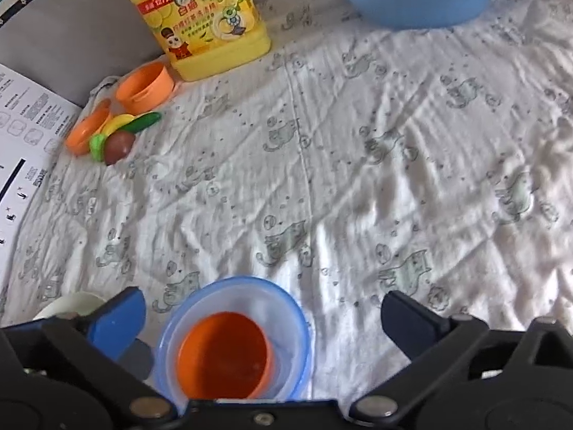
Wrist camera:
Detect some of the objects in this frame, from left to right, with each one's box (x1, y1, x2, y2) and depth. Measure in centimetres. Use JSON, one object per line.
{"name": "white bowl", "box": [33, 292, 106, 321], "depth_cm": 34.0}
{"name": "orange bowl", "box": [64, 99, 111, 156], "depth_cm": 59.6}
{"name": "orange bowl", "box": [115, 61, 175, 116], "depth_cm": 52.8}
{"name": "blue plastic bowl", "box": [154, 276, 312, 412], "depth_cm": 22.6}
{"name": "orange bowl", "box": [176, 312, 273, 399], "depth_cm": 24.2}

